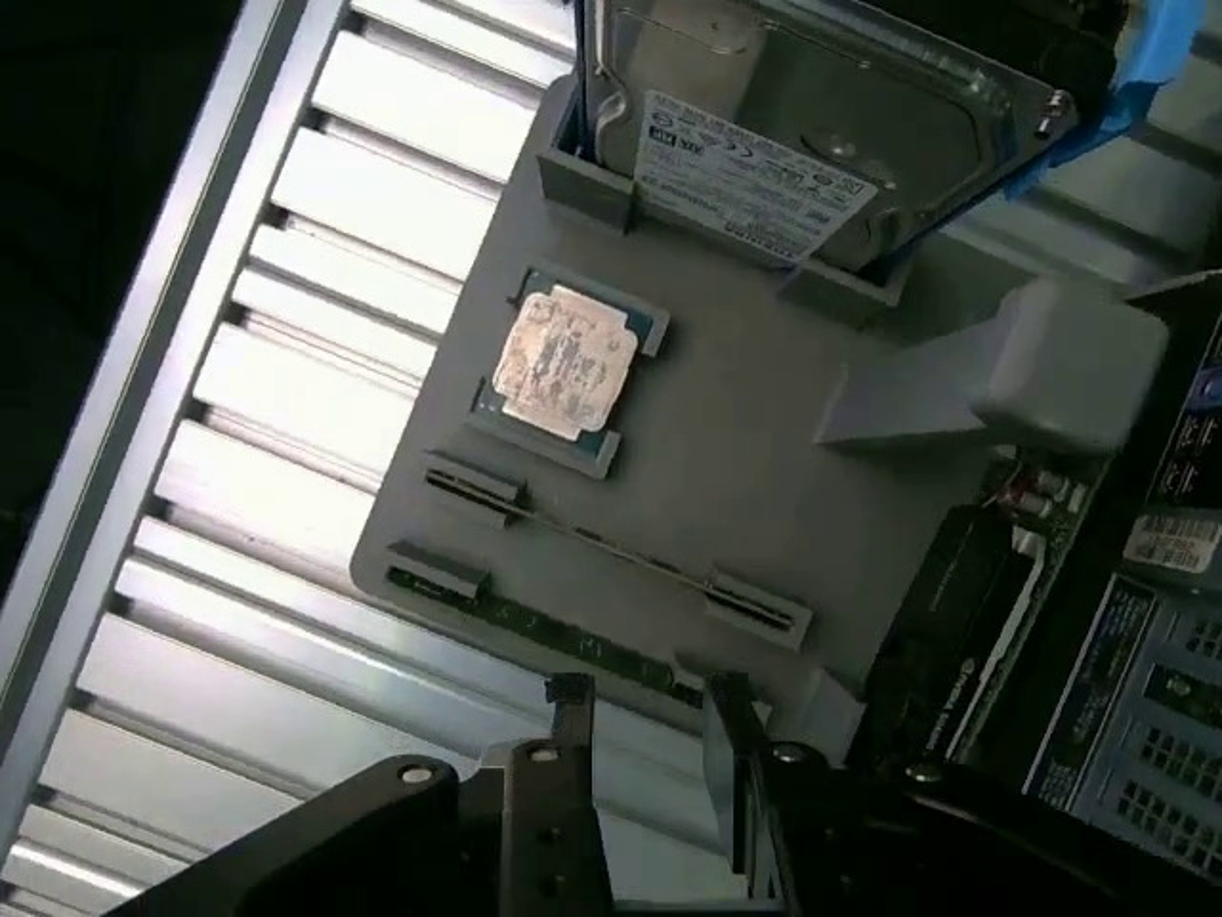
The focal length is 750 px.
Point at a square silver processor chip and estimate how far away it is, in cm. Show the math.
Position in the image: (569, 344)
Edges: (538, 426), (590, 299)
Span in the image = √((590 - 538)² + (426 - 299)²) = 137 px
Physical span ≈ 4.9 cm
Distance from the camera = focal length · physical span / span in the image = 750 · 4.9 / 137 = 26.8 cm
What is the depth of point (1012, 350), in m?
0.147
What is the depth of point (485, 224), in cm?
28.3
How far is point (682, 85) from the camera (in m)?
0.174
